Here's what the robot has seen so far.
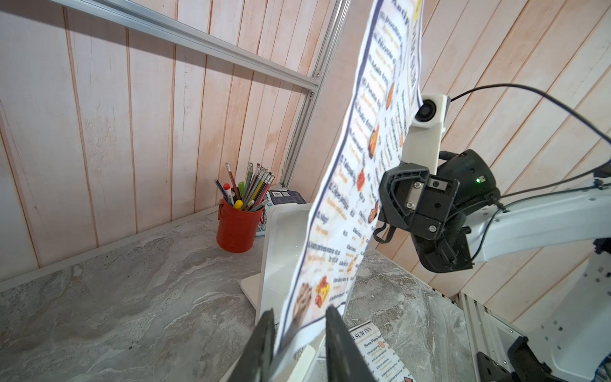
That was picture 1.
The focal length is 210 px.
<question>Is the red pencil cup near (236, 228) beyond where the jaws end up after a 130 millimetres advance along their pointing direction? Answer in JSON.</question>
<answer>{"estimate": true}</answer>
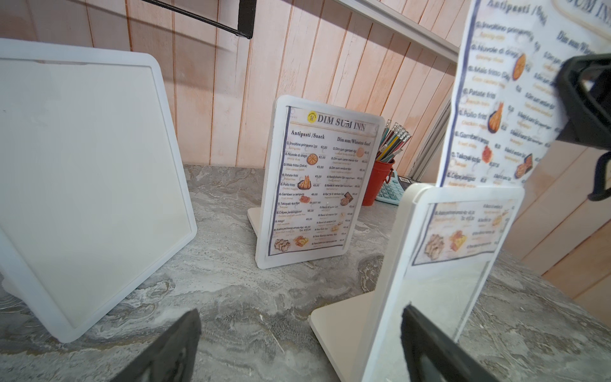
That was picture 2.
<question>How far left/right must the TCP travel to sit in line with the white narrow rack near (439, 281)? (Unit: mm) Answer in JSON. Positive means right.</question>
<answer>{"right_mm": 112}</answer>
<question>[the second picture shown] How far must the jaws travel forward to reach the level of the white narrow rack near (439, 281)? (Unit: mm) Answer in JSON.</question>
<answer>{"estimate_mm": 61}</answer>
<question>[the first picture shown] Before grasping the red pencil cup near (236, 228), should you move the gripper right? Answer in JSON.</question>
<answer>{"estimate": false}</answer>
